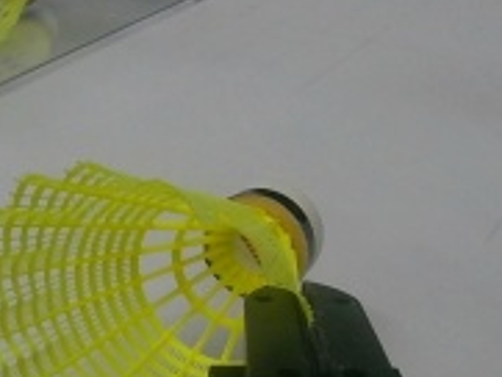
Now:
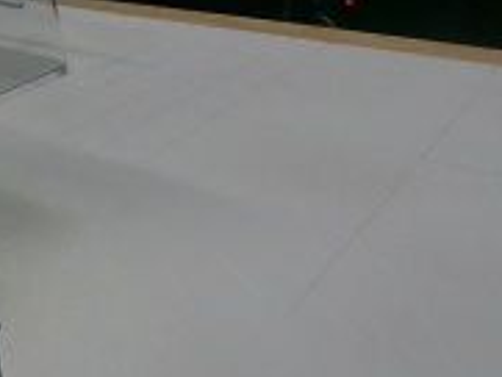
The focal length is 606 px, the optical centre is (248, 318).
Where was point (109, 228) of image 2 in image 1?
[284, 152]
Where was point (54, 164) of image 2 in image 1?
[213, 88]
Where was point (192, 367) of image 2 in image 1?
[398, 287]
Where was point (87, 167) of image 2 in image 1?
[247, 91]
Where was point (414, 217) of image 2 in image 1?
out of view
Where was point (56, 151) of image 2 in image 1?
[212, 75]
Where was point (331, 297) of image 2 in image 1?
out of view
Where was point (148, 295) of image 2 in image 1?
[338, 217]
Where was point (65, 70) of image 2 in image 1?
out of view
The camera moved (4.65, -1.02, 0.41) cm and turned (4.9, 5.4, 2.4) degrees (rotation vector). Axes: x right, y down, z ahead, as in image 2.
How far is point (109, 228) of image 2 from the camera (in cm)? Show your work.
Match in image 1: (284, 152)
Lens distortion: small
Corrected for the turn = (284, 152) rotated by (-4.9, -5.4, -2.4) degrees = (221, 207)
Parallax in x = 221 - 109 = 112 px
Pixels from centre = 221 - 248 = -27 px
Depth = (focal length × move right - pixels from centre × move ahead) / parallax = (606 × 4.65 - (-27) × 0.41) / 112 = (2817.9 - (-11.07)) / 112 = 2828.97 / 112 = 25.3 cm
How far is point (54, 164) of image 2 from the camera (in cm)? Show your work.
Match in image 1: (213, 88)
Lens distortion: small
Corrected for the turn = (213, 88) rotated by (-4.9, -5.4, -2.4) degrees = (149, 146)
Parallax in x = 149 - 54 = 95 px
Pixels from centre = 149 - 248 = -99 px
Depth = (focal length × move right - pixels from centre × move ahead) / parallax = (606 × 4.65 - (-99) × 0.41) / 95 = (2817.9 - (-40.59)) / 95 = 2858.49 / 95 = 30.1 cm
